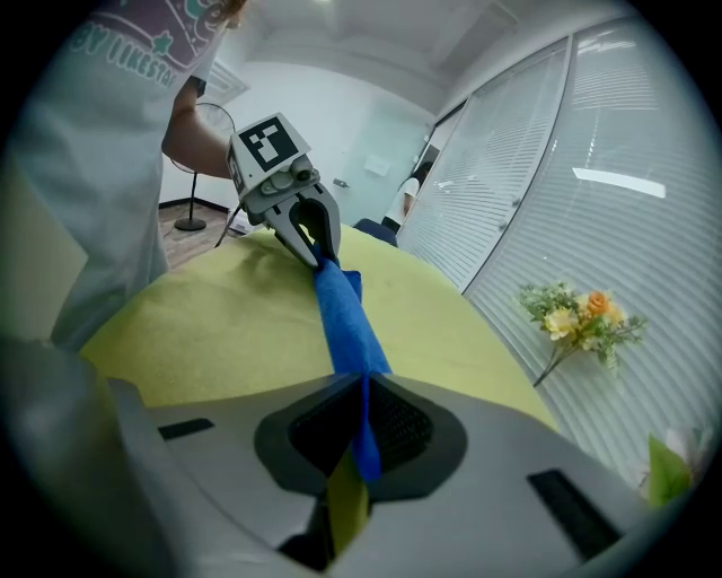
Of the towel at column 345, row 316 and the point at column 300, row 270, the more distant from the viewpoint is the point at column 300, row 270.
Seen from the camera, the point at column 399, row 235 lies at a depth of 60.4 in.
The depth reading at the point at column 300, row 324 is 6.2 in.
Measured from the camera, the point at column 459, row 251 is 26.1 in away.
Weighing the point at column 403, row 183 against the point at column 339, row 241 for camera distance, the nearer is the point at column 339, row 241.
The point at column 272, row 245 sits 10.5 in from the camera.
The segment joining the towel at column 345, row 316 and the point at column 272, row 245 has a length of 8.0 in.
